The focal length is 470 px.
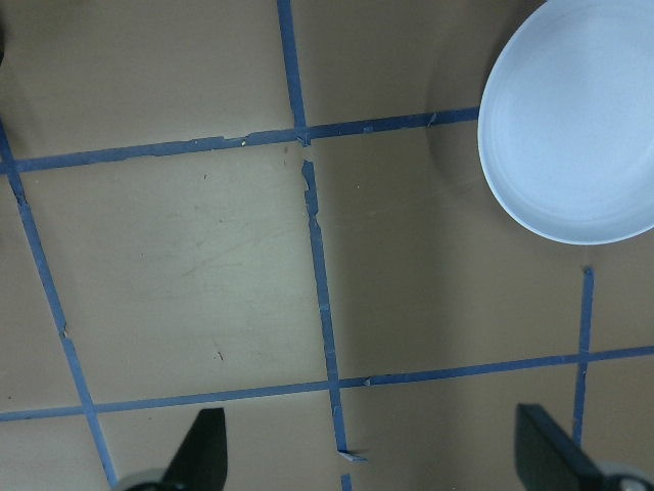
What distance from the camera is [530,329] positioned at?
17.70 inches

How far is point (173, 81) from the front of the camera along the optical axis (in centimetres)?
36.7

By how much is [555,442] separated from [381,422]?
0.385 meters

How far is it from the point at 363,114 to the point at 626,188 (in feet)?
0.770

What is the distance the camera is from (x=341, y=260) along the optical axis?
0.421m

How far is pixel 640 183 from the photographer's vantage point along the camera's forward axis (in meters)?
0.400

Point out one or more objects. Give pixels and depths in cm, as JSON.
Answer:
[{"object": "plate", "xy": [567, 123], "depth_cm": 38.2}]

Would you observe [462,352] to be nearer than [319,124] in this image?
No

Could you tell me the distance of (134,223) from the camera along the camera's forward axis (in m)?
0.405

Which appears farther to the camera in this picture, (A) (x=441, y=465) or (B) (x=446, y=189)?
(A) (x=441, y=465)

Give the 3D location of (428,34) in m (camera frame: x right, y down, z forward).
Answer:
(0.074, -0.160, 0.359)

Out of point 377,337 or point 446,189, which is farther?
point 377,337

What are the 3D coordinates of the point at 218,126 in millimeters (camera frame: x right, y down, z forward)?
(-91, -95, 379)

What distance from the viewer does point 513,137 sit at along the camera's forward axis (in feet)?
1.255

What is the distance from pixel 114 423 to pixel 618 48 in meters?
0.565

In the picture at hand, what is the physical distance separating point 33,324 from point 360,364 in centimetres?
30.8

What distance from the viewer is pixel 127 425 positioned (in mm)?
478

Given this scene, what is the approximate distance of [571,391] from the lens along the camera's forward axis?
1.558ft
